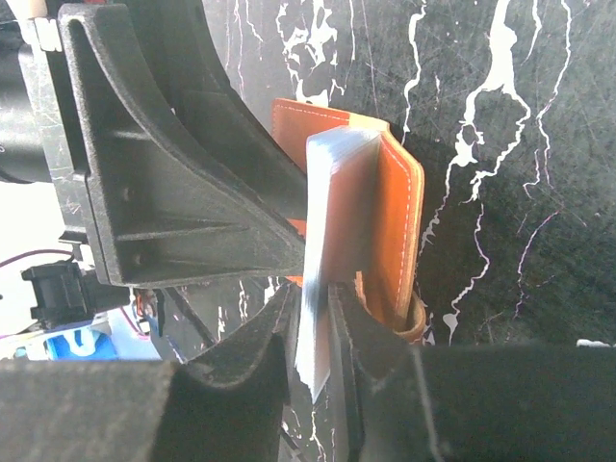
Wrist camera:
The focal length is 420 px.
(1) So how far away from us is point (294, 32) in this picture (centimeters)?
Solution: 21.9 centimeters
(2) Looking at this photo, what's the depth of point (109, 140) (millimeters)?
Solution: 140 millimeters
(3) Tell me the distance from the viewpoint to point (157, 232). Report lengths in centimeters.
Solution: 16.0 centimeters
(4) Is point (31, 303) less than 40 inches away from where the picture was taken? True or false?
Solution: true
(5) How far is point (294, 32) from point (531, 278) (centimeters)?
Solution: 16.7 centimeters
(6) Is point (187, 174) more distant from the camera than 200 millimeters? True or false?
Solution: false
